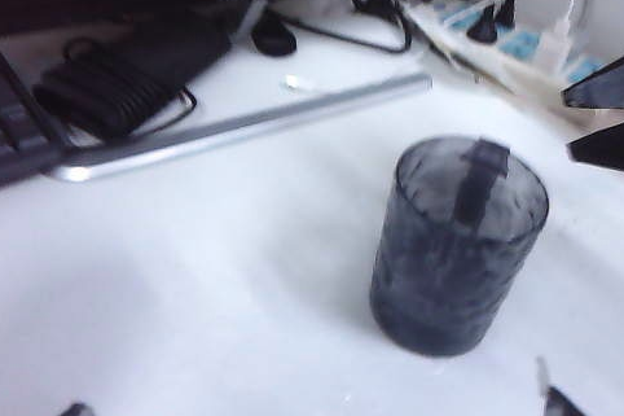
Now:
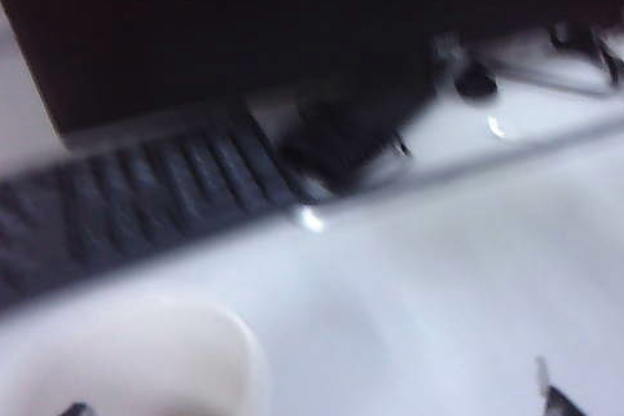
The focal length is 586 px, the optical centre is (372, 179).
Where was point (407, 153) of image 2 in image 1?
[191, 100]
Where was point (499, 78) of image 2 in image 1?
[297, 33]
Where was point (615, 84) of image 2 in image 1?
[408, 44]
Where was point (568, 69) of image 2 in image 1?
[366, 29]
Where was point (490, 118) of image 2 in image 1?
[285, 70]
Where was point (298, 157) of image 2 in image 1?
[57, 101]
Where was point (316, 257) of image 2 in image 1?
[76, 212]
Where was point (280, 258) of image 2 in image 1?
[29, 214]
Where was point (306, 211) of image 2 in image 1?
[66, 162]
